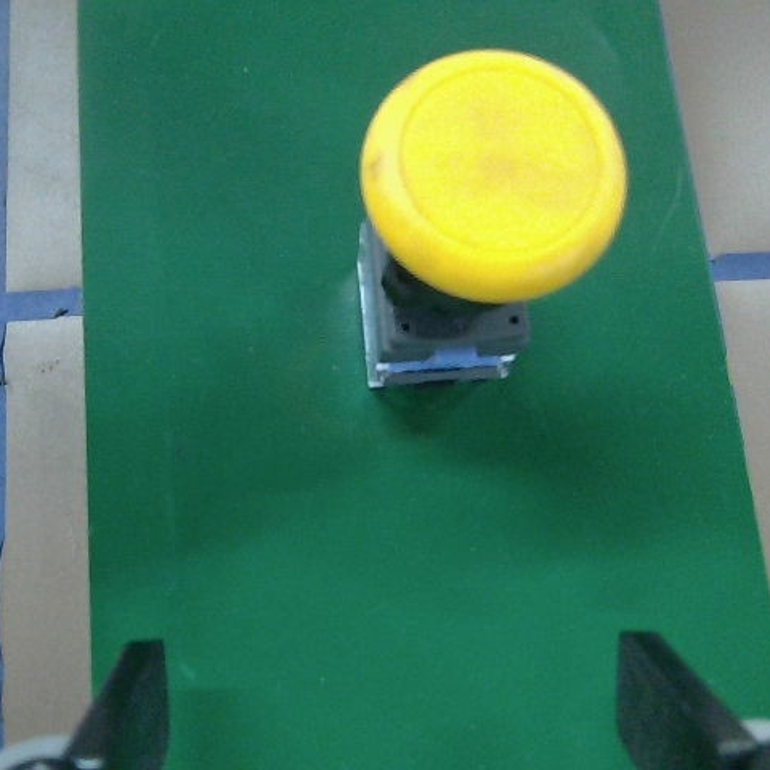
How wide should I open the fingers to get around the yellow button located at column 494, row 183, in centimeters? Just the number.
4

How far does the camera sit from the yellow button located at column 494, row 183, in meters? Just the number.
0.12

